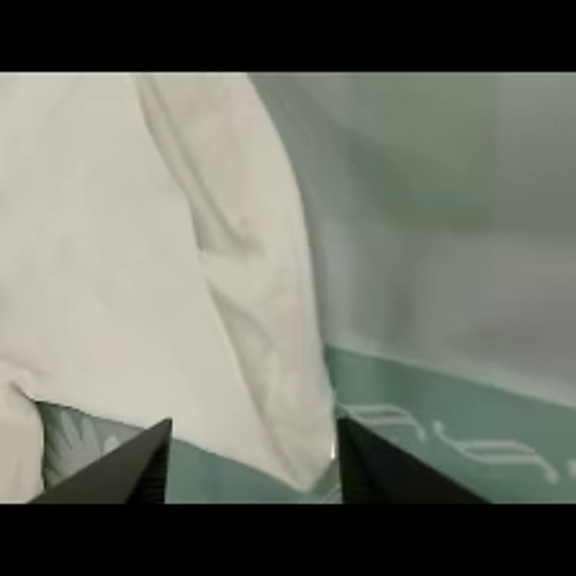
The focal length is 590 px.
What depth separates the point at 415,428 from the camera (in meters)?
0.180

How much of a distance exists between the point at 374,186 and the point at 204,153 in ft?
0.207

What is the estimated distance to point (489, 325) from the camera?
153 mm

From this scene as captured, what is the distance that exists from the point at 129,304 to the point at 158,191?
58 millimetres

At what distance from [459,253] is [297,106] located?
2.42 inches

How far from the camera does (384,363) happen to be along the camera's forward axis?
0.180m

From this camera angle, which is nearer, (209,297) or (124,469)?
(124,469)

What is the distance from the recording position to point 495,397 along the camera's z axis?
0.523ft

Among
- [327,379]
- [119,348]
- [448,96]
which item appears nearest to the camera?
[448,96]

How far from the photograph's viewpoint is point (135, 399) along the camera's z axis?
27.6 centimetres

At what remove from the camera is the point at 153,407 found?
0.269 meters

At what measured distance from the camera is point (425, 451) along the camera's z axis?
0.595ft

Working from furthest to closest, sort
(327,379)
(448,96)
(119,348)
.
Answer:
(119,348), (327,379), (448,96)

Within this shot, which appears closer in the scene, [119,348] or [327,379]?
[327,379]

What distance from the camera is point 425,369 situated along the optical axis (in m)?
0.171

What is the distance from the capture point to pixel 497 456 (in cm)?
16.6

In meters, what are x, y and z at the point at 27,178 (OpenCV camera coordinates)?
(-0.100, -0.064, 0.265)

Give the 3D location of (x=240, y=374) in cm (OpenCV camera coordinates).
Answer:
(-0.4, 2.0, 21.6)

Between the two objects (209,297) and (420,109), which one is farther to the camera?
(209,297)

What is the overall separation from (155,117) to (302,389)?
10.7 cm

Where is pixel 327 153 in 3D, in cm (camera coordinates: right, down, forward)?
(2.2, -4.7, 16.7)

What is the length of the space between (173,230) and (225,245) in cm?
2.4

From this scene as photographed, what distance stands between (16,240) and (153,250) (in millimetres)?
98
